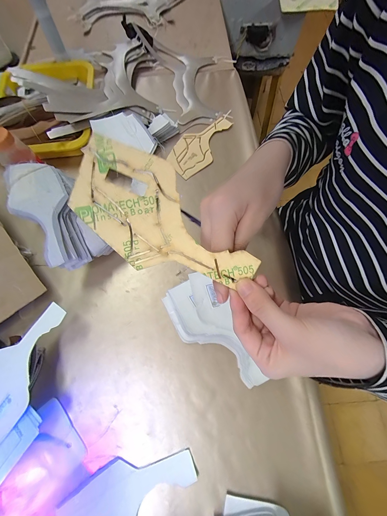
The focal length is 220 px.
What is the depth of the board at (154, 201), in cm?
18.5
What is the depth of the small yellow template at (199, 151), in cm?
45.6
